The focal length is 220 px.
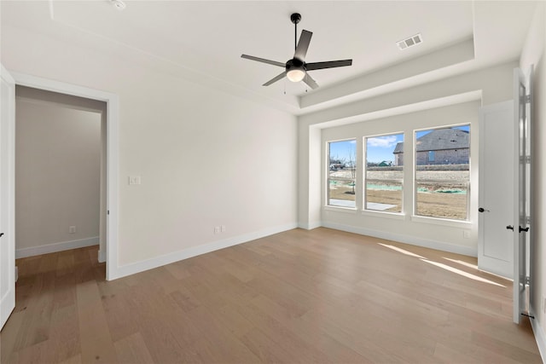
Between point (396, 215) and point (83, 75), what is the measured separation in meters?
5.80

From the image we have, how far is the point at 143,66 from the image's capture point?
132 inches

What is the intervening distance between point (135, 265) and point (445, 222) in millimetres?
5296

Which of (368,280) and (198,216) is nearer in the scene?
(368,280)

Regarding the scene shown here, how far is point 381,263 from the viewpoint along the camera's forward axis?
354cm

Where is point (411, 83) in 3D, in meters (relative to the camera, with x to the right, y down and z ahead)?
(2.38, -1.69, 3.86)

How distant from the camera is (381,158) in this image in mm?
5176

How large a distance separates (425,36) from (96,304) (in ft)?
16.7

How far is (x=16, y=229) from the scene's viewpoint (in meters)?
3.76

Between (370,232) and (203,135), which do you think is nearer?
(203,135)

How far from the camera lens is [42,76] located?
8.51 ft

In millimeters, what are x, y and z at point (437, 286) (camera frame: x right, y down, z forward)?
(2043, 1305, 2797)

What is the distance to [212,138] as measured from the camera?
13.6 feet

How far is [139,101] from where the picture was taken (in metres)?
3.30

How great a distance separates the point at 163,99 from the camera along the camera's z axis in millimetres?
3533

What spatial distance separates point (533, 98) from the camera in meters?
2.17

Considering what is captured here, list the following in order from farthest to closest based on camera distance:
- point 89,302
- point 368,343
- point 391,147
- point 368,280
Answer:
point 391,147 → point 368,280 → point 89,302 → point 368,343

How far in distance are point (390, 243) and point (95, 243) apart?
6.02 metres

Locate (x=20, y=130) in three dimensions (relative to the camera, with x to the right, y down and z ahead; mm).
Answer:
(-4344, -894, 3861)

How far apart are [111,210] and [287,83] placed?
145 inches

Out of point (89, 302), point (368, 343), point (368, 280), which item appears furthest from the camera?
point (368, 280)

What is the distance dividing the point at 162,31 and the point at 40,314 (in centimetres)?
335
